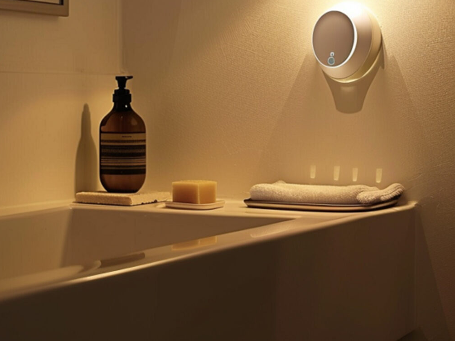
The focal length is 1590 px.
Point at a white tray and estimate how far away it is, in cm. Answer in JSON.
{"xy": [319, 205], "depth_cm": 242.7}
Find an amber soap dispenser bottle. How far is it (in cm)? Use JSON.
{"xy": [123, 144], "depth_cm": 254.8}
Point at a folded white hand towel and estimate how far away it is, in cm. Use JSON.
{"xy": [325, 193], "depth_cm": 243.9}
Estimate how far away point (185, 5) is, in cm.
271.7
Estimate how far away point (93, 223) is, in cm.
246.8
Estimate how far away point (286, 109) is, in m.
2.623
